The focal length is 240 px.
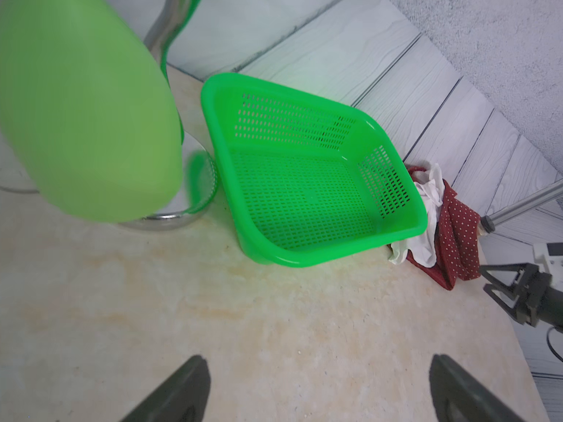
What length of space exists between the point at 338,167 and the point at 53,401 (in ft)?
1.595

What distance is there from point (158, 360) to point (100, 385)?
1.67 inches

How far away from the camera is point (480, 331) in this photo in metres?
0.501

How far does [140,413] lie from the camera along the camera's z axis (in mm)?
67

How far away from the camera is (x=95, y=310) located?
0.242 metres

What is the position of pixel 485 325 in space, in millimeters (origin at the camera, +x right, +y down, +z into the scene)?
(489, 255, 523)

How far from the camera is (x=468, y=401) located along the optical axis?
6.1cm

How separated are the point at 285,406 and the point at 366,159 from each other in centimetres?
42.5

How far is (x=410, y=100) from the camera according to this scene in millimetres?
482

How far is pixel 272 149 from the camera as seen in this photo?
438 millimetres

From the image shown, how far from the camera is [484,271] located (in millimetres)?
421

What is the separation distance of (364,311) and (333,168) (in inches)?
10.54

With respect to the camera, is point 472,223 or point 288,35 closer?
point 288,35

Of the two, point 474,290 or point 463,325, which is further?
point 474,290

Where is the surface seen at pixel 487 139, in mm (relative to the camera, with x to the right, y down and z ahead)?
(543, -177, 587)

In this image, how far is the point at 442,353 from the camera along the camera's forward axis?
0.415 m

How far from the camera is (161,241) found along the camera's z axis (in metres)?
0.296

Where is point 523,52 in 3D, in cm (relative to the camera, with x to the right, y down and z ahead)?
(51.3, -31.4, 46.8)

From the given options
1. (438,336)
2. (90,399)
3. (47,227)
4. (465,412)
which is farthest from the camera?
(438,336)

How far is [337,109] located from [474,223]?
1.387ft

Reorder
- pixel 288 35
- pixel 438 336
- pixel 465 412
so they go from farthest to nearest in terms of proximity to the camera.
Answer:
pixel 438 336 > pixel 288 35 > pixel 465 412

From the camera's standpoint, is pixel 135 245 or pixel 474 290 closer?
pixel 135 245

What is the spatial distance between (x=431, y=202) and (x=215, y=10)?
502 mm
